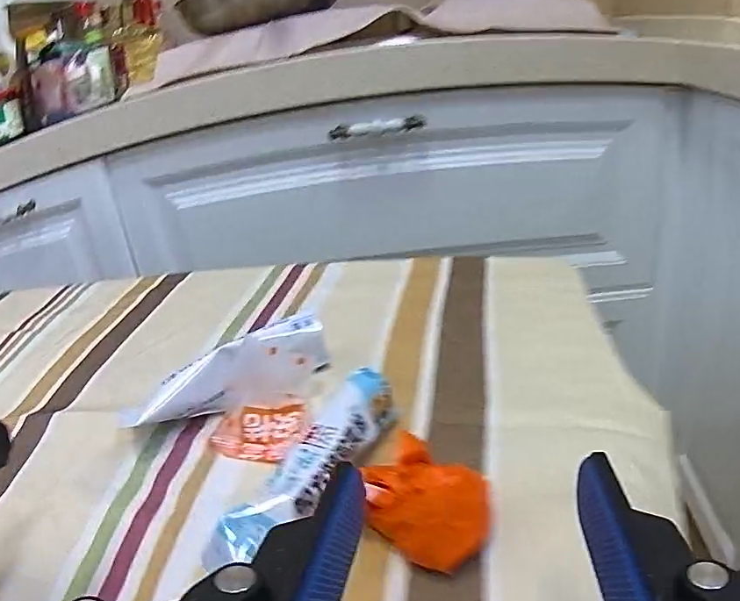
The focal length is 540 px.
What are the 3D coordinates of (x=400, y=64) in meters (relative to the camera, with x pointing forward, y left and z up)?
(0.611, -0.028, 0.286)

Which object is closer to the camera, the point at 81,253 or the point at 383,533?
the point at 383,533

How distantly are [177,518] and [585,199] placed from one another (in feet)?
2.131

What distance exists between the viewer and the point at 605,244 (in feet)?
2.393

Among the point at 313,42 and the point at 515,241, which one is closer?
the point at 313,42

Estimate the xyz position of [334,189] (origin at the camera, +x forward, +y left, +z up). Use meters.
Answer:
(0.700, 0.049, 0.146)

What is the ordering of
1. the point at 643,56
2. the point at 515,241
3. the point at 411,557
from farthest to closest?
1. the point at 515,241
2. the point at 643,56
3. the point at 411,557

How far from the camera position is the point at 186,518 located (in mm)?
233

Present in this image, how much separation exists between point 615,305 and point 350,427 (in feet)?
2.168

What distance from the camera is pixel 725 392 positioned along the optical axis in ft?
1.970

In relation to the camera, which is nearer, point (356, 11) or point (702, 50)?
point (702, 50)

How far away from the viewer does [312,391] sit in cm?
31.1

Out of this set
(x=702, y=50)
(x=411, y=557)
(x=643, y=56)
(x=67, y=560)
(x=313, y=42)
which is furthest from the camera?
(x=313, y=42)

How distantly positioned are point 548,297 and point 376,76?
0.389 metres

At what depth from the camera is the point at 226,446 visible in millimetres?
272

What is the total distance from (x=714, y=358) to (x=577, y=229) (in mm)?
269

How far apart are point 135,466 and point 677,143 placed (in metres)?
0.738

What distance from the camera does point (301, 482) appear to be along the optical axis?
0.205 metres

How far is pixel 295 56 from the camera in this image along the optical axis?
66.0 centimetres

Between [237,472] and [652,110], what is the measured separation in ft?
2.204

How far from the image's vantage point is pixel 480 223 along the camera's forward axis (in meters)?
0.713

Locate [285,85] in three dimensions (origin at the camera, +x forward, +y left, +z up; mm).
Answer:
(629, 112, 265)

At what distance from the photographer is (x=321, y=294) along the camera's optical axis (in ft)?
1.409
